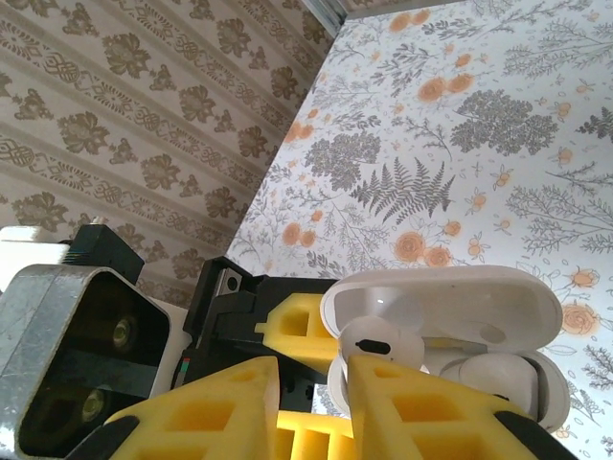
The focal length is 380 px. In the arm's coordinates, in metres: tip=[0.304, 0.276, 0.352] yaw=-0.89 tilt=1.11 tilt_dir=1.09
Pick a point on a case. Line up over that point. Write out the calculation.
Case: pixel (450, 298)
Spot straight below the gripper: (558, 419)
Gap right in the picture: about 0.033 m (measured in the arm's xy plane; from this camera angle, the point appears left of the landing spot)
Gap up in the picture: about 0.015 m
Picture right, in the arm's axes = (cos(yaw), sin(yaw)) = (cos(-0.89), sin(-0.89)) = (0.629, -0.777)
Picture up, in the arm's axes = (-sin(yaw), cos(yaw)) = (0.777, 0.629)
Move = gap right * picture right + gap up * picture up = 0.033 * (0.629, -0.777) + 0.015 * (0.777, 0.629) = (0.032, -0.016) m
Goal = tip + move = (0.304, 0.276) + (0.032, -0.016) = (0.336, 0.260) m
Distance to move = sqrt(0.032^2 + (-0.016)^2) = 0.036 m
Lined up to begin with (within 0.02 m)? 0.036 >= 0.02, so no
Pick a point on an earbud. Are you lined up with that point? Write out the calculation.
Earbud: pixel (375, 346)
Spot straight below the gripper: (558, 419)
Gap right in the picture: about 0.011 m (measured in the arm's xy plane; from this camera angle, the point appears left of the landing spot)
Gap up in the picture: about 0.007 m
Picture right, in the arm's axes = (cos(yaw), sin(yaw)) = (cos(-0.89), sin(-0.89)) = (0.629, -0.777)
Picture up, in the arm's axes = (-sin(yaw), cos(yaw)) = (0.777, 0.629)
Move = gap right * picture right + gap up * picture up = 0.011 * (0.629, -0.777) + 0.007 * (0.777, 0.629) = (0.012, -0.004) m
Goal = tip + move = (0.304, 0.276) + (0.012, -0.004) = (0.316, 0.272) m
Distance to move = sqrt(0.012^2 + (-0.004)^2) = 0.013 m
Lined up (within 0.02 m)? 0.013 < 0.02, so yes
